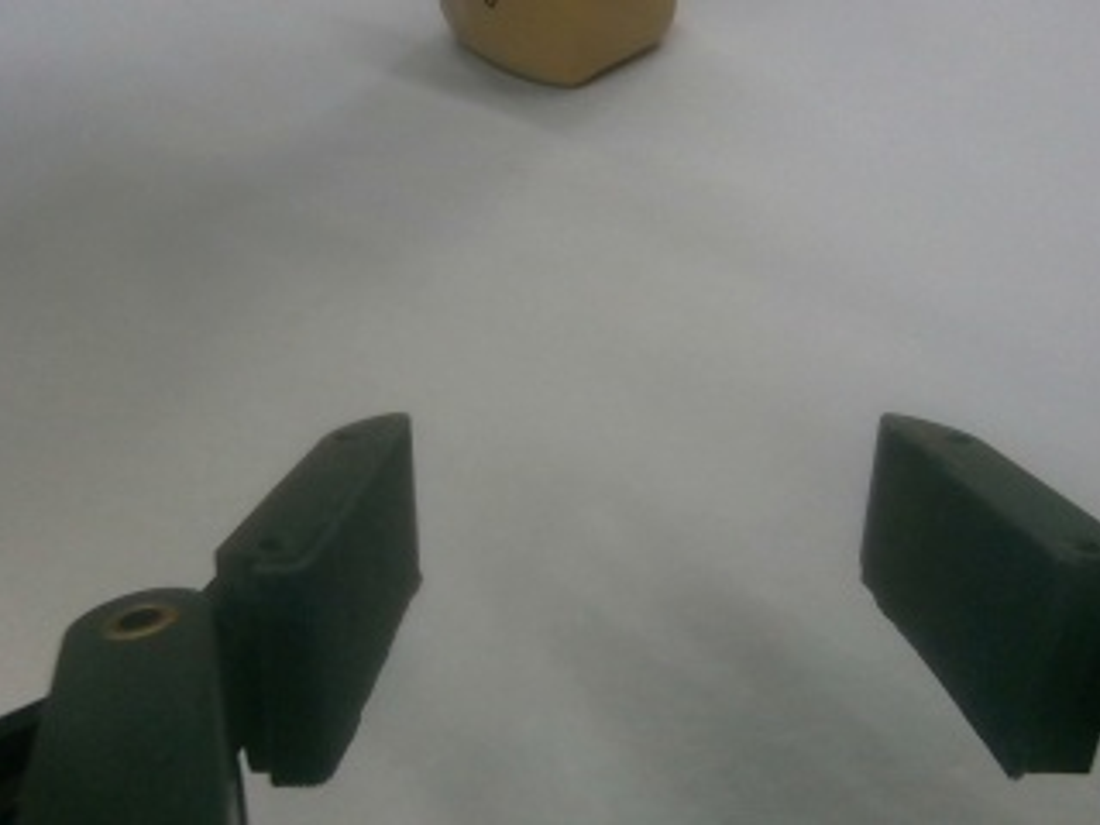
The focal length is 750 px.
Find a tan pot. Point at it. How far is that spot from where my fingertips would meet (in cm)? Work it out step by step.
Where the fingertips would meet: at (635, 456), depth: about 11.2 cm
Tan pot: at (555, 42), depth: about 23.3 cm
Ahead = object depth - fingertip depth = 23.3 - 11.2 = 12.1 cm
Right of the fingertips: about -1.6 cm
Down from the fingertips: about -12.2 cm
Distance = sqrt(ahead^2 + right^2 + down^2) = sqrt(12.1^2 + (-1.6)^2 + (-12.2)^2) = 17.3 cm
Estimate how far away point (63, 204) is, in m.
0.228
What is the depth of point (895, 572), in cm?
9.1
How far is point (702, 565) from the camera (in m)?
0.136
